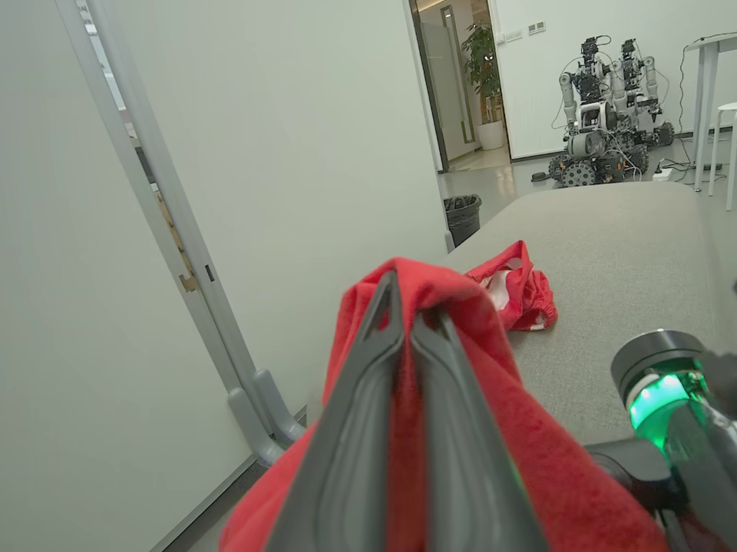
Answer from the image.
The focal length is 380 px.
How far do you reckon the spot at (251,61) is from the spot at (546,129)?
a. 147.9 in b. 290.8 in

a

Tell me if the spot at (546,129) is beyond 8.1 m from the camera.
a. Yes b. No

b

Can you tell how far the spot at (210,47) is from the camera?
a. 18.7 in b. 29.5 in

b

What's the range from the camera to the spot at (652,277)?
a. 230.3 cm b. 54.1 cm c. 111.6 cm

b

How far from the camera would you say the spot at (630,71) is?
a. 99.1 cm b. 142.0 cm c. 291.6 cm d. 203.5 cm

c

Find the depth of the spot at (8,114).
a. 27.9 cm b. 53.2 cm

b

